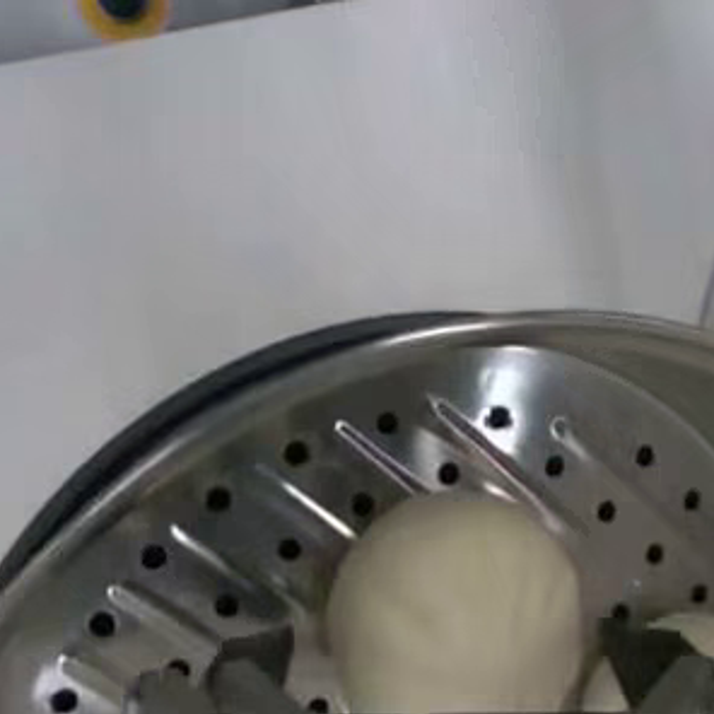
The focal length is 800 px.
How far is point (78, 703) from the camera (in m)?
0.217
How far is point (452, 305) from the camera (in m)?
0.389
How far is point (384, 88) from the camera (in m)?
0.367
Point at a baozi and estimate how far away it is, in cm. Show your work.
Pixel: (454, 592)
Opposite edges: (329, 601), (580, 601)
Apparent size = 580 − 329 = 251 px
True size ≈ 7.8 cm
Distance from the camera = focal length × true size ÷ apparent size = 800 × 7.8 ÷ 251 = 24.9 cm
